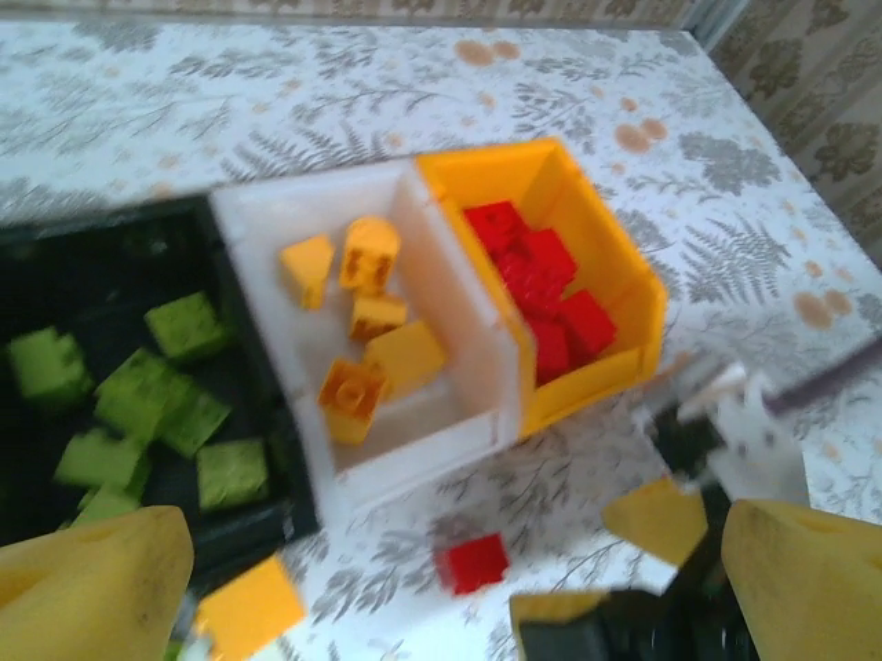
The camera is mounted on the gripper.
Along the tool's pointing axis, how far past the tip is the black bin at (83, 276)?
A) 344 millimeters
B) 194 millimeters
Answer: B
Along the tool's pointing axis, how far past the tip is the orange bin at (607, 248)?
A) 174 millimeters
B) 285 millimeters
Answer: B
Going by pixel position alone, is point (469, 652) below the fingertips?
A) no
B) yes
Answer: B
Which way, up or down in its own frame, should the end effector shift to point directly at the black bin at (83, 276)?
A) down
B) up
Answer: A
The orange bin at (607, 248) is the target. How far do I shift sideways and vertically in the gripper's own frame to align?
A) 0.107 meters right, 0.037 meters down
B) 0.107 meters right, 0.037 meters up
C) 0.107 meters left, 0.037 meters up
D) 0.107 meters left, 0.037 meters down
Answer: A
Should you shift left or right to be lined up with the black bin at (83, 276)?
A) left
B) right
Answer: A
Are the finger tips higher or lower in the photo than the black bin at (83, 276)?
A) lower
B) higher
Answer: A
